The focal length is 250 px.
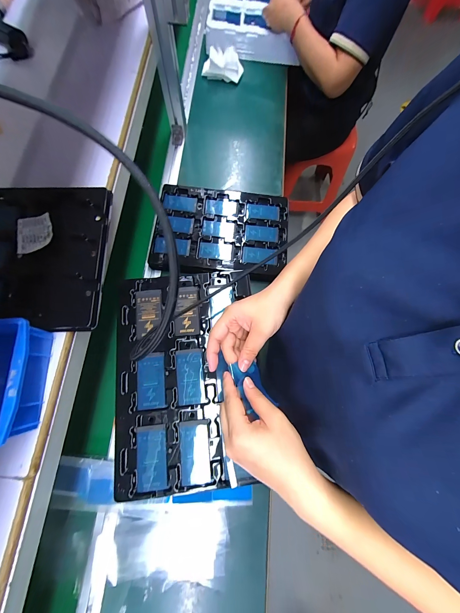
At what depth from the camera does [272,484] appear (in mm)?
248

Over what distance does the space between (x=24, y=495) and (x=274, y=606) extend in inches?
49.40

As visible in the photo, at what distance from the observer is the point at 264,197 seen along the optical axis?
63.8cm

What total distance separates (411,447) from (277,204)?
588 millimetres

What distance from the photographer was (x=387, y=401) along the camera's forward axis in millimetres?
172

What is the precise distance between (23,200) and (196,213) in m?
0.339

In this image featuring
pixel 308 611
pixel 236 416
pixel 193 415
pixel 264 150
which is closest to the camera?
pixel 236 416

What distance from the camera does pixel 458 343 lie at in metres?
0.142

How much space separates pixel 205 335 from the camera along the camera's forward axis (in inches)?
15.90

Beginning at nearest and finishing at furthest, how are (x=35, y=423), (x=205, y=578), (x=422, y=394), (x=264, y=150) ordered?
1. (x=422, y=394)
2. (x=35, y=423)
3. (x=205, y=578)
4. (x=264, y=150)

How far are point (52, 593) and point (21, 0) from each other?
1075 mm

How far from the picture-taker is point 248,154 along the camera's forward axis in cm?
70.6

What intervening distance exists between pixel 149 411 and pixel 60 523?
0.302 m

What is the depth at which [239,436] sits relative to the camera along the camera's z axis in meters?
0.243

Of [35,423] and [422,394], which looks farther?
[35,423]

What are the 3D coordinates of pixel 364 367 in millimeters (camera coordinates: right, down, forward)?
(103, 47, 189)

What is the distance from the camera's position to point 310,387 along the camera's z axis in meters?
0.258

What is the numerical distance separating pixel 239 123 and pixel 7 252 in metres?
0.703

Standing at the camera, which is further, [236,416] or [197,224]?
[197,224]

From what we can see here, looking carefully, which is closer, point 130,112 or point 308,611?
point 130,112

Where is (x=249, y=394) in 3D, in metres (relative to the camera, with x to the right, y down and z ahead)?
(0.023, 0.104, 0.290)

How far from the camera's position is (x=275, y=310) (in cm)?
30.6

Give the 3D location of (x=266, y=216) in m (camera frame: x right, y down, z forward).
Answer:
(0.093, -0.226, 0.618)
